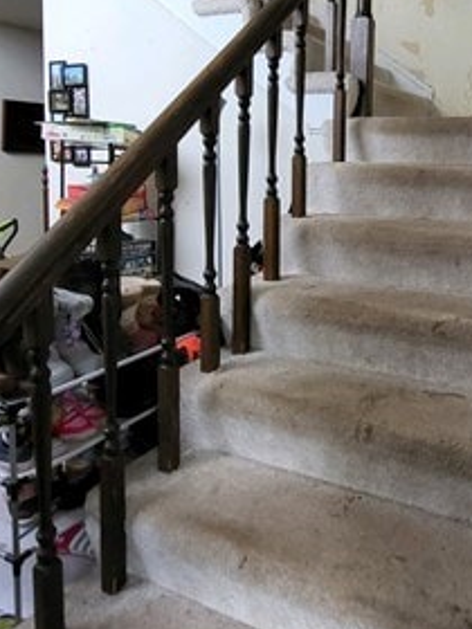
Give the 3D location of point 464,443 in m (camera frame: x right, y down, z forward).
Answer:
(0.46, 0.25, 1.24)

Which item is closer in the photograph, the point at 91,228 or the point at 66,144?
the point at 91,228

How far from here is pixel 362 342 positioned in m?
1.57

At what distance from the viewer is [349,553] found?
124 cm

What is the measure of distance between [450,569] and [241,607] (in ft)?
1.31

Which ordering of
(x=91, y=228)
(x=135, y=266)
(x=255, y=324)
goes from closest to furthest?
(x=91, y=228)
(x=255, y=324)
(x=135, y=266)

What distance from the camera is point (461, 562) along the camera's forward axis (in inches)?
46.4

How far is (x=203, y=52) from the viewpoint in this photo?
2600 millimetres

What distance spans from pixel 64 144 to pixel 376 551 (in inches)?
92.5

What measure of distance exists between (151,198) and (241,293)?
1.43 metres

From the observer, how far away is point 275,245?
1837mm

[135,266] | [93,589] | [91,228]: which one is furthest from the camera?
[135,266]

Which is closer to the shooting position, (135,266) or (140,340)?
(140,340)

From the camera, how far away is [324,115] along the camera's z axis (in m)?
2.32

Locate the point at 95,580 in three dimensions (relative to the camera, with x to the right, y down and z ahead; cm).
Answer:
(-28, 53, 149)

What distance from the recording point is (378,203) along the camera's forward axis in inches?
76.7

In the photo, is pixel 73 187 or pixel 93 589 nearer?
pixel 93 589

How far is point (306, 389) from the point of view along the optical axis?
1.50m

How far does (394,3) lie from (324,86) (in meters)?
1.06

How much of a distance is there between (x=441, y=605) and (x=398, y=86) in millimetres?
2494

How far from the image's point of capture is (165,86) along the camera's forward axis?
9.04 feet

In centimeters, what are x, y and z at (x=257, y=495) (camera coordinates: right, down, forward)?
(6, 37, 143)

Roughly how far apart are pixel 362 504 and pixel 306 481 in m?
0.15
